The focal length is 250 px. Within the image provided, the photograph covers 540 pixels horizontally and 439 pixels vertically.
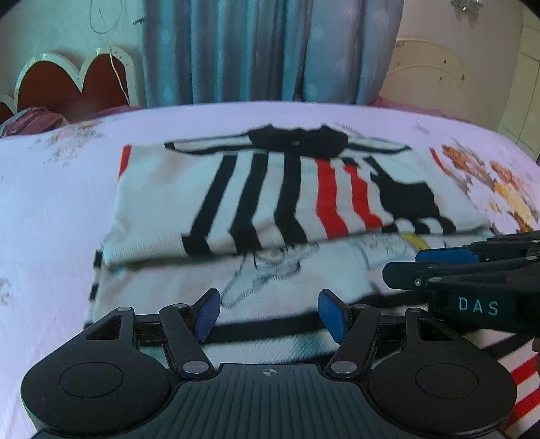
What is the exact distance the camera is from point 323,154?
328 mm

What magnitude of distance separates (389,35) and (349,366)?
166.5cm

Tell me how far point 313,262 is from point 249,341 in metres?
0.082

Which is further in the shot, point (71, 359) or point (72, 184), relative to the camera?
point (72, 184)

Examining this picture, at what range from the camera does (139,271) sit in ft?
0.594

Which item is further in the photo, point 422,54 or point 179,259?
point 422,54

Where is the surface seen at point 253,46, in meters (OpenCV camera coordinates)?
(-0.091, -1.037, 1.123)

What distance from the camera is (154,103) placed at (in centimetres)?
125.5

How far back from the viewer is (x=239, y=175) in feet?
0.849

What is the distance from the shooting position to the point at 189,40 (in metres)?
1.053

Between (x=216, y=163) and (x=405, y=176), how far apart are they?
0.787ft

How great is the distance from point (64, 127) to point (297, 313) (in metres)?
0.608

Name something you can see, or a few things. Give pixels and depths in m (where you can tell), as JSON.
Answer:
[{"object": "white shirt", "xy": [287, 196], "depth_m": 0.233}, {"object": "bed", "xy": [51, 220]}, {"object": "red headboard", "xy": [68, 84]}]

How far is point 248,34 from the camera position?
41.89 inches

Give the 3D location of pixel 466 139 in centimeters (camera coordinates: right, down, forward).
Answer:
(51.2, -24.4, 47.9)

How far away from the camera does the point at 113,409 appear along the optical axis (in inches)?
1.51

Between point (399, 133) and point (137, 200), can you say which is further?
point (399, 133)

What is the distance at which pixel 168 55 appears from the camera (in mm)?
1068
